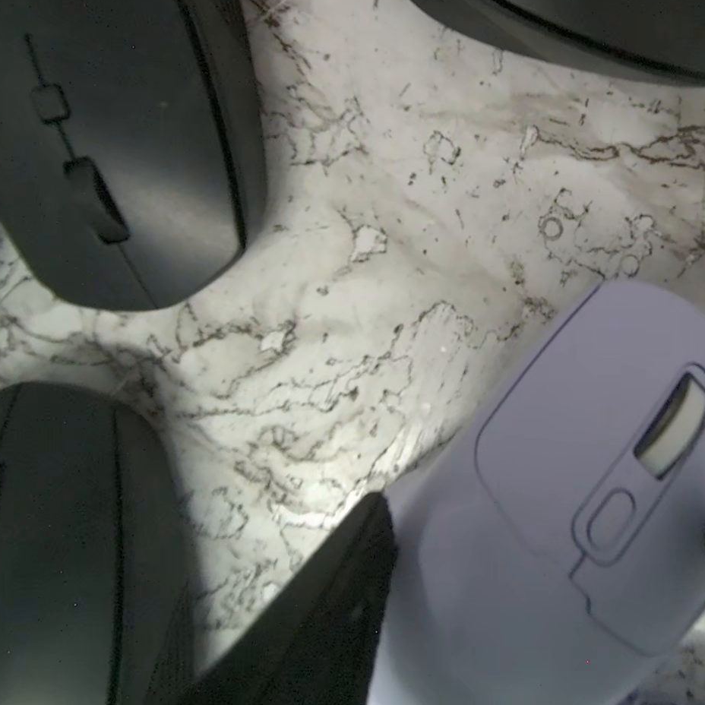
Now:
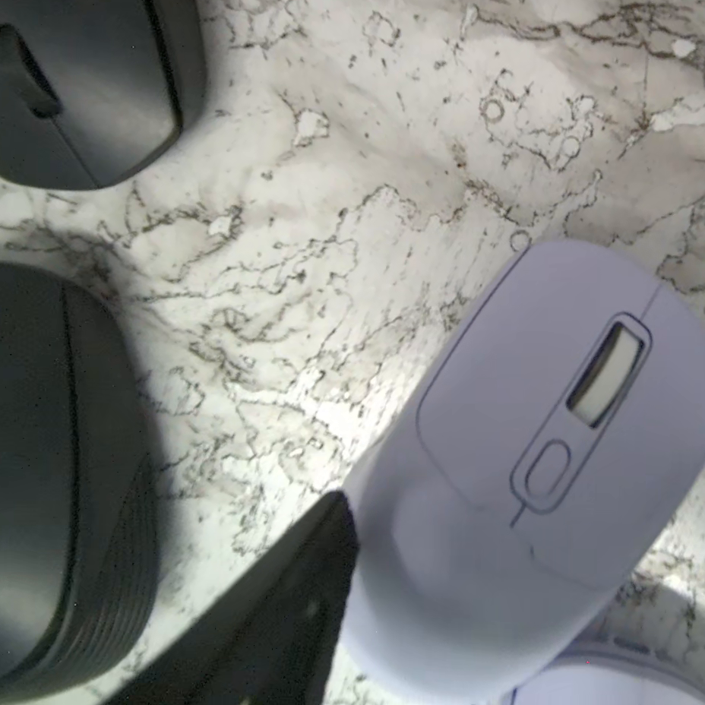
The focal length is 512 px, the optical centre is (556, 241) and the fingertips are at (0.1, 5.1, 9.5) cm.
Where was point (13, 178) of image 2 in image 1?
[69, 299]
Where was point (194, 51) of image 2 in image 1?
[258, 169]
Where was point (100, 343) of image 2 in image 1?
[145, 465]
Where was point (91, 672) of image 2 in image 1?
out of view
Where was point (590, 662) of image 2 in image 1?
out of view
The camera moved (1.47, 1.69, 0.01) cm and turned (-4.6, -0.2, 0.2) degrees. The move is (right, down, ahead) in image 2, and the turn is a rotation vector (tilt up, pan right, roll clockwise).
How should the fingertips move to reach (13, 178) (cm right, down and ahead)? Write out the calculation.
In image 1: (69, 299)
Lens distortion: small, but non-square pixels can throw off triangulation
Depth by eye ≈ 11.8 cm
Right of the camera ≈ -12.6 cm
Down from the camera ≈ -1.3 cm
From the fingertips = (right, down, depth) - fingertips = (-12.6, -1.3, 11.8) - (0.1, 5.1, 9.5) = (-12.7, -6.4, 2.3) cm
If I closed now, would that point be between the fingertips? no
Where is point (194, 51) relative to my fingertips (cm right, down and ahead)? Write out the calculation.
In image 1: (258, 169)
Lens distortion: small, but non-square pixels can throw off triangulation
Depth by eye ≈ 12.1 cm
Right of the camera ≈ -8.6 cm
Down from the camera ≈ -4.2 cm
From the fingertips = (right, down, depth) - fingertips = (-8.6, -4.2, 12.1) - (0.1, 5.1, 9.5) = (-8.7, -9.3, 2.6) cm
If I closed now, would that point be between the fingertips? no
